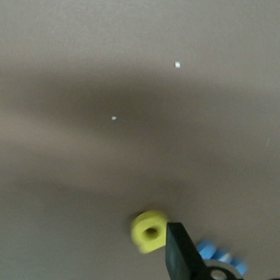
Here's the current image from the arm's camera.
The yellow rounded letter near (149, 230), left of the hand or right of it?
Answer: right
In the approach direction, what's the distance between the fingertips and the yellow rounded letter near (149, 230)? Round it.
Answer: around 5 cm
